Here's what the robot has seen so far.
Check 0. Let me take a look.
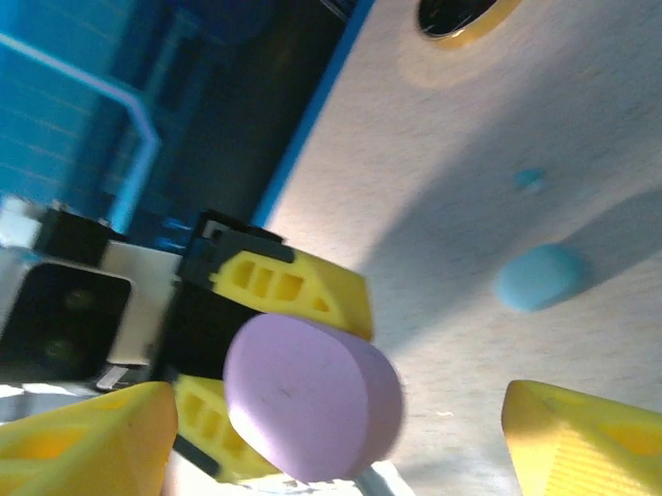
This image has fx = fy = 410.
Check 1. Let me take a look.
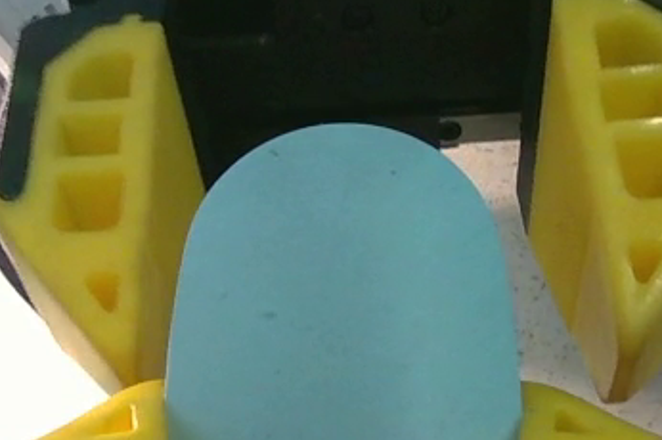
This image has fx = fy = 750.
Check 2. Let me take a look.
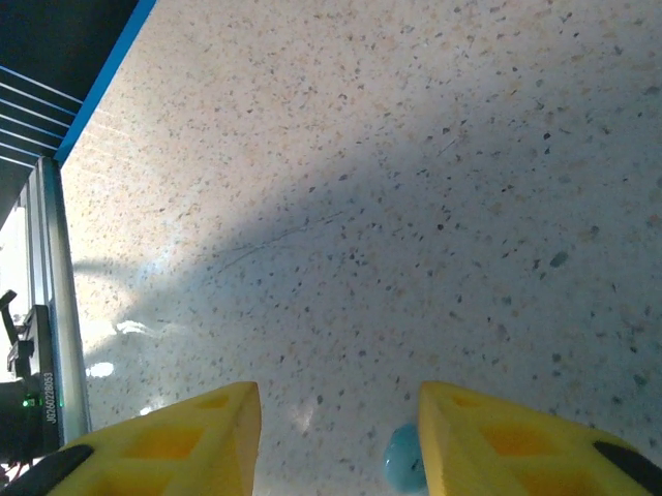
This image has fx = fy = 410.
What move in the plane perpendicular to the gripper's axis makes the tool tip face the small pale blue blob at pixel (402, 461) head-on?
That's 2.3 cm to the right and 5.5 cm down.

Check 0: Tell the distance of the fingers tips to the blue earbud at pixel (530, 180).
It's 30.0 cm.

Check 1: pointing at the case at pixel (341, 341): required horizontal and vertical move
Approximately 0.1 cm to the left and 1.8 cm up.

